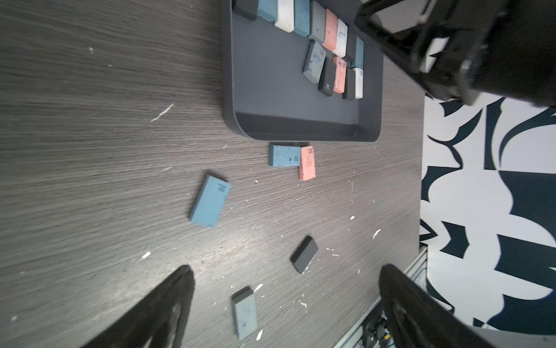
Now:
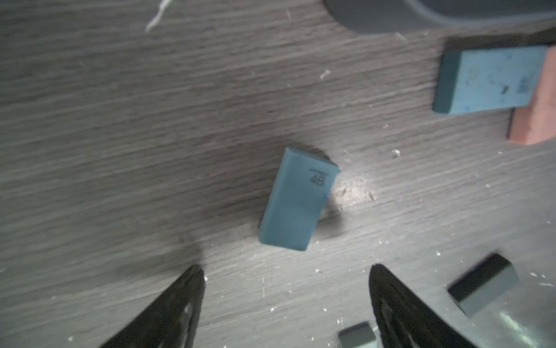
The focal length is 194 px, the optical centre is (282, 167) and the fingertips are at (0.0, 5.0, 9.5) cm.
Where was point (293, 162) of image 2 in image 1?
[210, 180]
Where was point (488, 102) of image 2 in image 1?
[285, 163]
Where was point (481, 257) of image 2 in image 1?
[302, 238]
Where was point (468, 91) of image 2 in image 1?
[277, 158]
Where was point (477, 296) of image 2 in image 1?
[301, 259]
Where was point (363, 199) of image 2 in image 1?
[243, 203]
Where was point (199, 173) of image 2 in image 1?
[160, 185]
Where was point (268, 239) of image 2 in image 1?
[195, 221]
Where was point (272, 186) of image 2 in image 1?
[198, 194]
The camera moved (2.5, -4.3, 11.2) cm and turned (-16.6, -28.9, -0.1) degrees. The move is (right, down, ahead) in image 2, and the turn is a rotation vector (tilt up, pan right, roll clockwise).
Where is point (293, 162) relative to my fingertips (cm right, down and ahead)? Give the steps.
Same point in image 1: (210, 180)
Lens distortion: small
Corrected for the turn = (210, 180) rotated by (16.6, 28.9, 0.1) degrees = (311, 123)
Shift in y = 123 - 162 = -39 px
Pixels from centre = 123 - 167 = -44 px
Depth = (focal length * move down - pixels from centre * move ahead) / shift = (194 * (-4.3) - (-44) * 11.2) / (-39) = (-834.2 - (-492.8)) / (-39) = -341.4 / (-39) = 8.8 cm
Right of the camera = (x - centre x) * depth / focal length = (293 - 282) * 8.8 / 194 = 0.5 cm
Down from the camera = (y - centre y) * depth / focal length = (162 - 167) * 8.8 / 194 = -0.2 cm
Offset = (right, down, depth) - fingertips = (0.5, -0.2, 8.8) - (0.0, 5.0, 9.5) = (0.5, -5.2, -0.7) cm
Between the fingers? no
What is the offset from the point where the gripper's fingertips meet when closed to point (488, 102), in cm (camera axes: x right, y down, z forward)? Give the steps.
Same point in image 1: (285, 163)
Lens distortion: small
Corrected for the turn = (285, 163) rotated by (16.6, 28.9, 0.1) degrees = (397, 98)
Shift in x = 397 - 488 = -91 px
Pixels from centre = 397 - 282 = 115 px
Depth = (focal length * move right - pixels from centre * move ahead) / shift = (194 * 2.5 - 115 * 11.2) / (-91) = (485 - 1288) / (-91) = -803 / (-91) = 8.8 cm
Right of the camera ~ 9.3 cm
Down from the camera ~ -2.8 cm
Offset = (right, down, depth) - fingertips = (9.3, -2.8, 8.8) - (0.0, 5.0, 9.5) = (9.3, -7.8, -0.7) cm
Between the fingers? no
